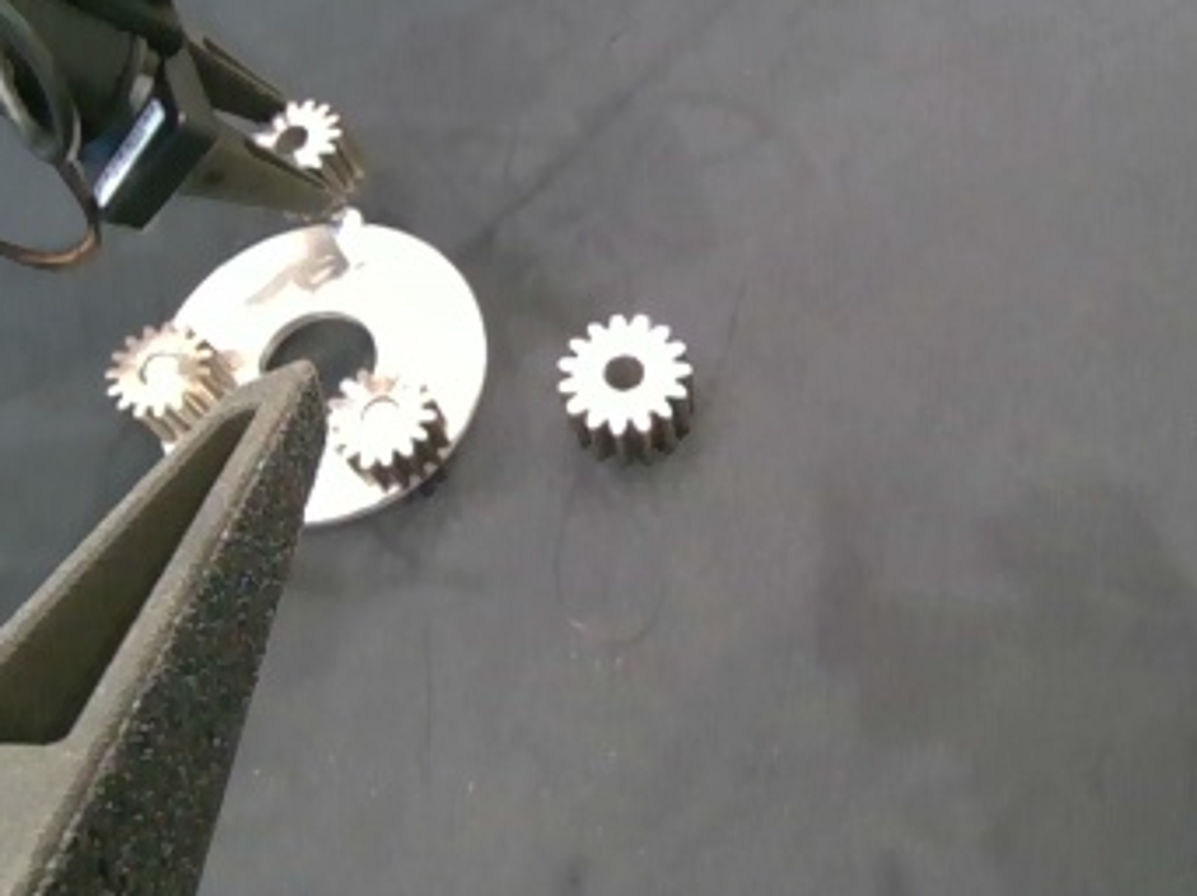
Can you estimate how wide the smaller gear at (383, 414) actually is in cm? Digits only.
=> 5.0
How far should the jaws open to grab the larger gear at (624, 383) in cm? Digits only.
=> 4.8
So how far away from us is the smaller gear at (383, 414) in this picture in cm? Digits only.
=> 44.1
